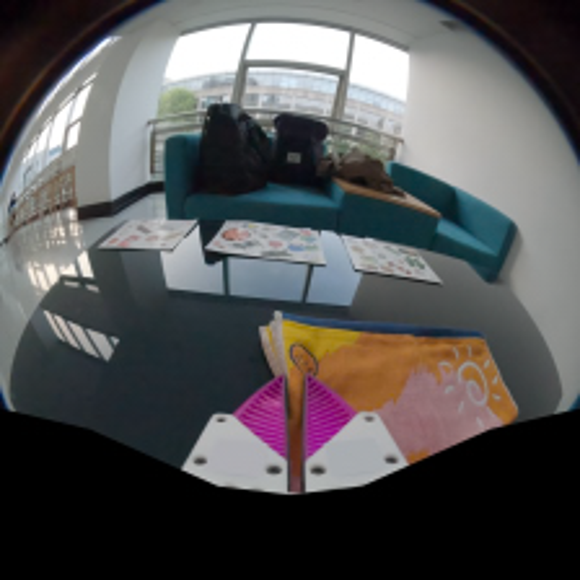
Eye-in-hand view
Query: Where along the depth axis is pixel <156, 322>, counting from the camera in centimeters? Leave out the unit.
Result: 23.3
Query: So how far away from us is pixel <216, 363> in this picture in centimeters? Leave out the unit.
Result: 20.6
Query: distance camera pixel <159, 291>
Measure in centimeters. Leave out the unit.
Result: 27.6
